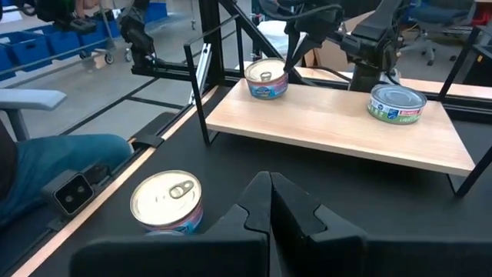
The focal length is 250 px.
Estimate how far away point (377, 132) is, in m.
0.392
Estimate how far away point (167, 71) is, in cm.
71.3
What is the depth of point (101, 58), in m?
3.232
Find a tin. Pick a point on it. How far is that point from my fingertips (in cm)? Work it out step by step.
Where the fingertips would meet: at (271, 182), depth ≈ 10.9 cm
Tin: at (267, 78), depth ≈ 47.2 cm
Forward = object depth - fingertip depth = 47.2 - 10.9 = 36.3 cm
Right of the fingertips ≈ 2.6 cm
Down from the fingertips ≈ -13.5 cm
Total distance = √(forward² + right² + down²) = √(36.3² + 2.6² + (-13.5)²) = 38.8 cm
